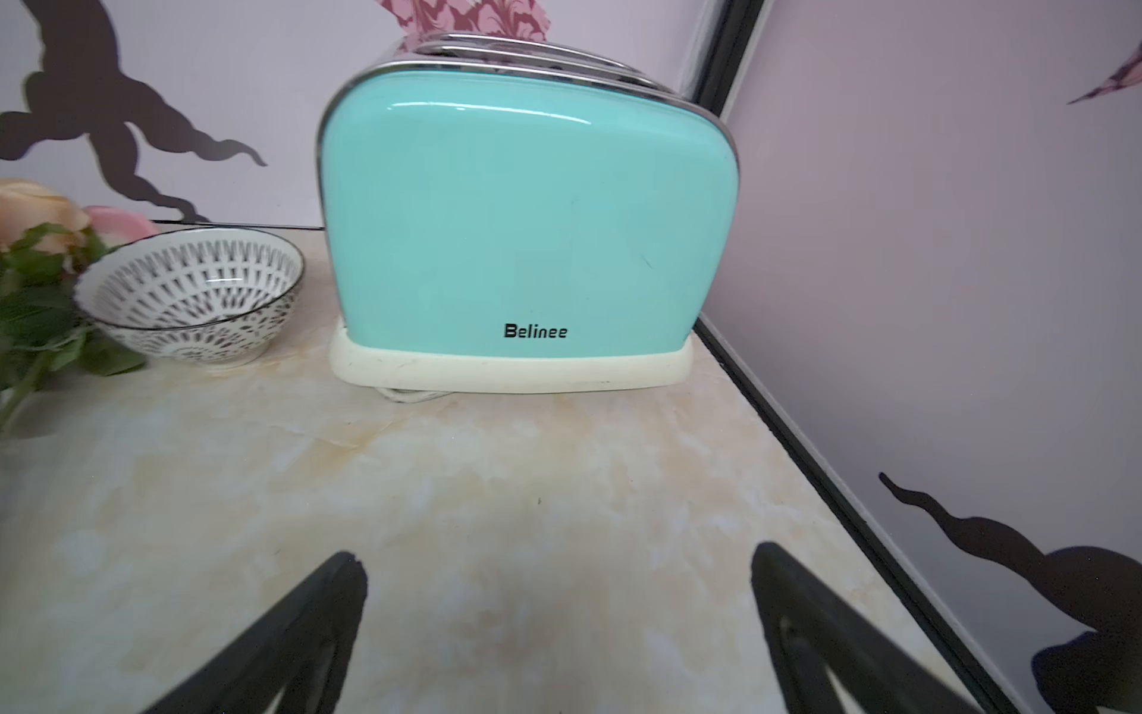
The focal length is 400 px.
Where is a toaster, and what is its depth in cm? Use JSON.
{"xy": [529, 184], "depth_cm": 21.1}
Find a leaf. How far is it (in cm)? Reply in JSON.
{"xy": [104, 358], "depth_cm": 25.9}
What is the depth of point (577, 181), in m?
0.21
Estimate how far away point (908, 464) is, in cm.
29.6
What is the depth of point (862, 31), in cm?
32.9
